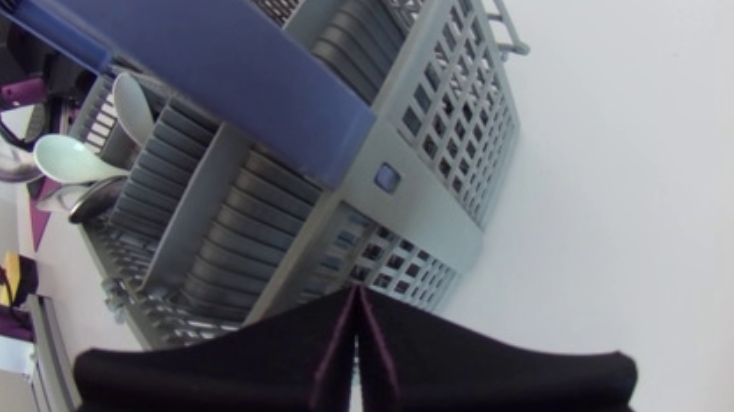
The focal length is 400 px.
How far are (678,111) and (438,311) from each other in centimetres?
15.7

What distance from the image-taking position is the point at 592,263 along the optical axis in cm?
15.4

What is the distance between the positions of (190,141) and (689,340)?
23.9 centimetres

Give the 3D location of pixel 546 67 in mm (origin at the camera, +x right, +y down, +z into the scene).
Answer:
(98, -75, 193)

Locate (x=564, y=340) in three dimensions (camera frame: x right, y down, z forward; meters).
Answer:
(0.084, 0.059, 0.149)

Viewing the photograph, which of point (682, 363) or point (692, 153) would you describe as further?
point (692, 153)

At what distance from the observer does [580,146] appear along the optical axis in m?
0.172

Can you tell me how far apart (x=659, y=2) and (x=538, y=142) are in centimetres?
12.6

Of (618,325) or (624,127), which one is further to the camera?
(624,127)

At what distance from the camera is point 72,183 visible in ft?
0.531

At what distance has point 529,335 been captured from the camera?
15.8 cm

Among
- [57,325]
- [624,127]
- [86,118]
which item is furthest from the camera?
[57,325]

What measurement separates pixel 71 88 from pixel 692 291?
35.9 cm

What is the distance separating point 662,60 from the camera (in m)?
0.159

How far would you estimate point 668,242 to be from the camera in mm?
138

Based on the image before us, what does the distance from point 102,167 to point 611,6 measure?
0.300 meters

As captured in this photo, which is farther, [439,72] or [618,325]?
[618,325]

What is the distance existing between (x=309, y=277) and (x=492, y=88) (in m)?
0.098

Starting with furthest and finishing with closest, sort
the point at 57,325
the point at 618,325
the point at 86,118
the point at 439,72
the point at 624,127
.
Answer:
the point at 57,325 > the point at 86,118 > the point at 624,127 > the point at 618,325 > the point at 439,72

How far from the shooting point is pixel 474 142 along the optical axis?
0.462ft

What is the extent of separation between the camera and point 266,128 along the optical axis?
2.75 inches

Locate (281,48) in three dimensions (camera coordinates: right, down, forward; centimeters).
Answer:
(-1.5, -2.8, 6.5)

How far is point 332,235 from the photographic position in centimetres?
9.4
